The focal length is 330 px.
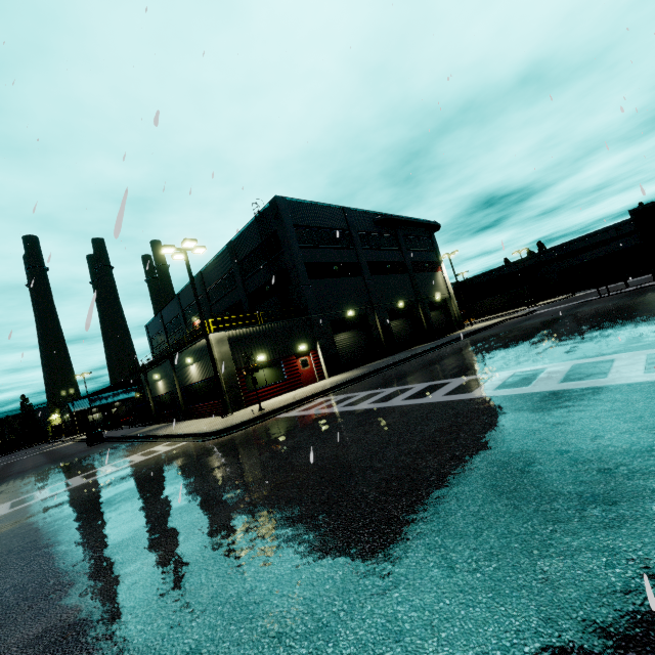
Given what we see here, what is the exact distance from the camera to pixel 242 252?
101ft

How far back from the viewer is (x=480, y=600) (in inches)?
92.9

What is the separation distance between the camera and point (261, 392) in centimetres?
2102

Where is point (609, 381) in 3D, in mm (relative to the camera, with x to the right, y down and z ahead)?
(5431, 1035, 6309)

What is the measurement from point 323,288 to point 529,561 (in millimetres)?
25190

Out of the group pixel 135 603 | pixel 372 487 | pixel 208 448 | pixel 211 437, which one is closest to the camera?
pixel 135 603

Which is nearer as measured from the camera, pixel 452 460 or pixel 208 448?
pixel 452 460

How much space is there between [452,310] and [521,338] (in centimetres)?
2514

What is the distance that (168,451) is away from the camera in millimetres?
13477

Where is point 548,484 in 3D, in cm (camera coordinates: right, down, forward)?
(238, 169, 353)

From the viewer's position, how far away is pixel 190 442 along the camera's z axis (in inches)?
560

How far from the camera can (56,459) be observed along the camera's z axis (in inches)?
1057

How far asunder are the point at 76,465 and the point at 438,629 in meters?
22.6

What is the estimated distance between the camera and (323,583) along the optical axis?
9.84ft

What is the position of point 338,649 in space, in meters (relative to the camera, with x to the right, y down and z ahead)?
(0.08, 2.26, 2.30)

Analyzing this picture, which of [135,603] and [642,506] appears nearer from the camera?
[642,506]

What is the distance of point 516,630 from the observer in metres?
2.07

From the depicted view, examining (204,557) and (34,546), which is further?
(34,546)

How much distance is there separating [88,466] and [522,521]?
19787 millimetres

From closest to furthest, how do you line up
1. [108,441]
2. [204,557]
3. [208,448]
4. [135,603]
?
[135,603] → [204,557] → [208,448] → [108,441]

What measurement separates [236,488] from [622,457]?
597 cm

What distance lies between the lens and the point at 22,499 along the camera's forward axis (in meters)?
12.2

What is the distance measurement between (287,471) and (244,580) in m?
3.15
